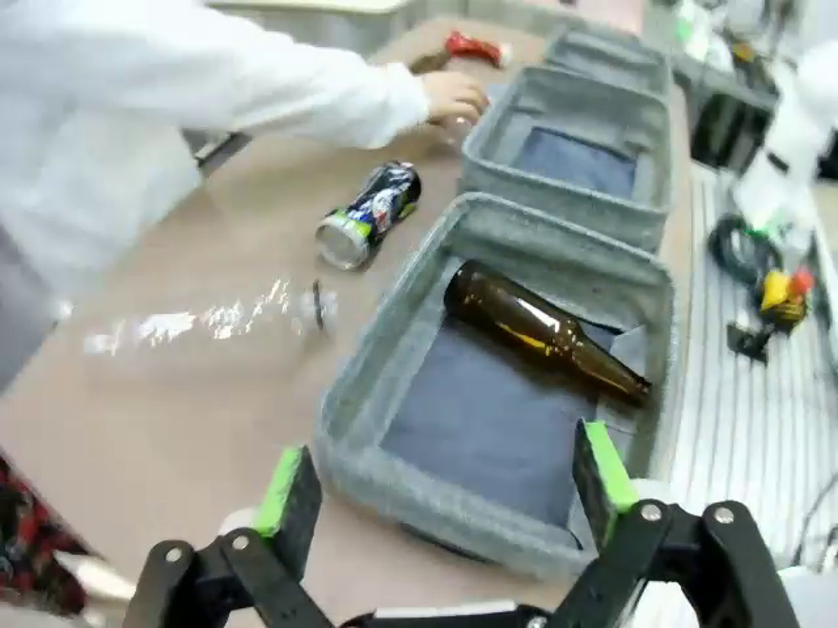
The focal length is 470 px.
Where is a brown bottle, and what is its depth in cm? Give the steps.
Pixel: (481, 297)
Edges: (535, 364), (565, 312)
Size in pixels = √((565 − 535)² + (364 − 312)²) = 60 px
Actual size ≈ 5.2 cm
Distance from the camera = focal length × actual size ÷ size in pixels = 470 × 5.2 ÷ 60 = 40.7 cm
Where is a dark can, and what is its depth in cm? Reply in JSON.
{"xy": [354, 229], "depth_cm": 43.7}
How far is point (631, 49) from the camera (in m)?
0.779
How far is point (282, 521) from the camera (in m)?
0.104
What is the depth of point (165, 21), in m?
0.324
